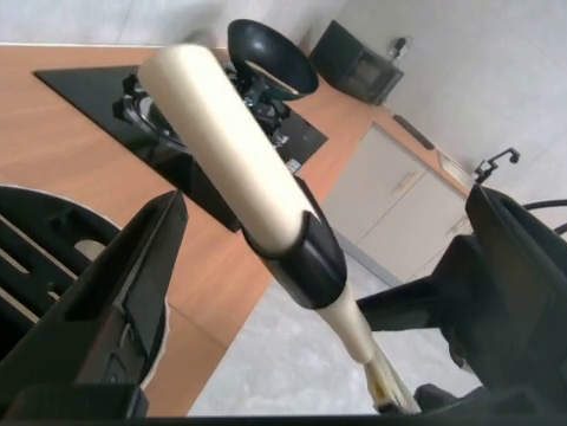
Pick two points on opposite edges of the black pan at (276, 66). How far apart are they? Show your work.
Real span ≈ 27.4 cm
Endpoints: (228, 29), (311, 92)
Apparent span = √((311 − 228)² + (92 − 29)²) = 104 px
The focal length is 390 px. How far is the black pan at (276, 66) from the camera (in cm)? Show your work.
Distance from the camera = focal length × real span / apparent span = 390 × 27.4 / 104 = 102.8 cm
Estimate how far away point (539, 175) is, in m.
2.198
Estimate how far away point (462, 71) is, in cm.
209.1
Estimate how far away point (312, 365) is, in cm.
172.3
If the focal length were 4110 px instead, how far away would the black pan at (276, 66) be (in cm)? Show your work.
Distance from the camera = focal length × real span / apparent span = 4110 × 27.4 / 104 = 1082.8 cm
